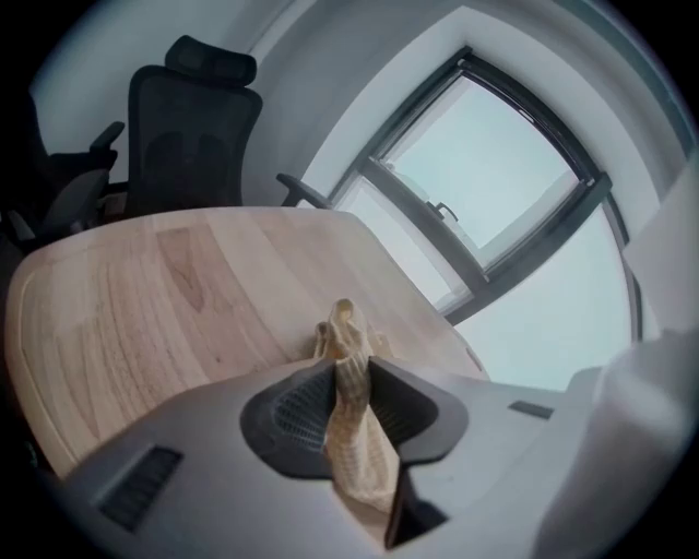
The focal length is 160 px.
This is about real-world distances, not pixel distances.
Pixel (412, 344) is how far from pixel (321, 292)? 8.2 inches.
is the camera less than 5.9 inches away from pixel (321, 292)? No.
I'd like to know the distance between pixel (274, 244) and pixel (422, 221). 27.6 inches.
